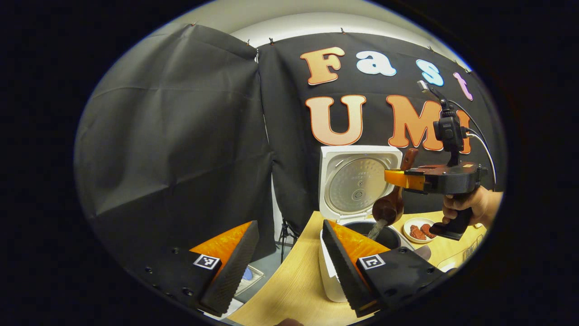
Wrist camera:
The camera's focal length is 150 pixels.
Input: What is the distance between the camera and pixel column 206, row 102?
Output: Roughly 504 mm
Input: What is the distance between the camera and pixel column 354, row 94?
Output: Roughly 618 mm
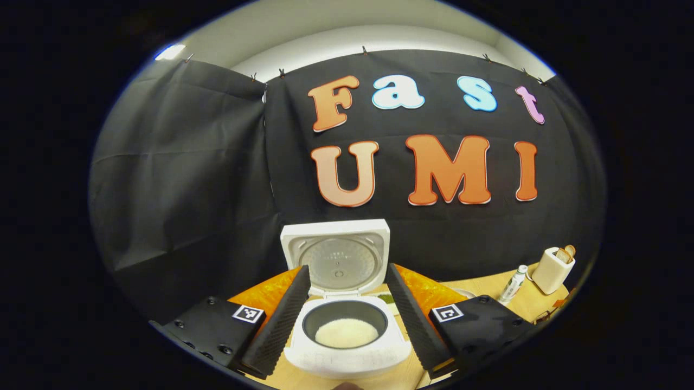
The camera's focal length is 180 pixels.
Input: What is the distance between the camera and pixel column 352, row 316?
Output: Roughly 390 mm
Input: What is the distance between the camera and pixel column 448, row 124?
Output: Roughly 550 mm
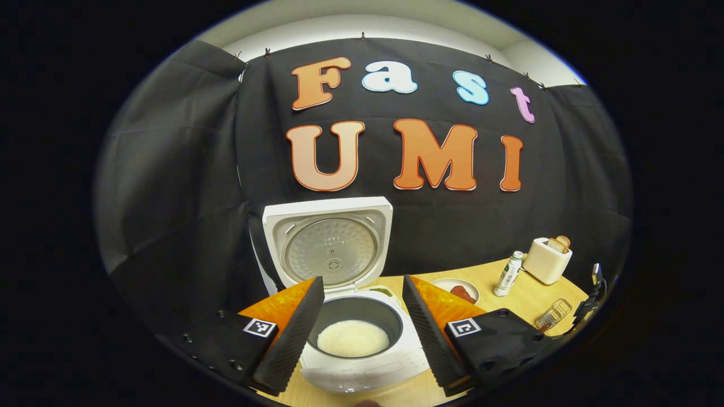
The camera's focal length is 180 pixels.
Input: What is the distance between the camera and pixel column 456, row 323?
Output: Roughly 63 mm
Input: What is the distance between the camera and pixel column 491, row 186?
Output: Roughly 641 mm
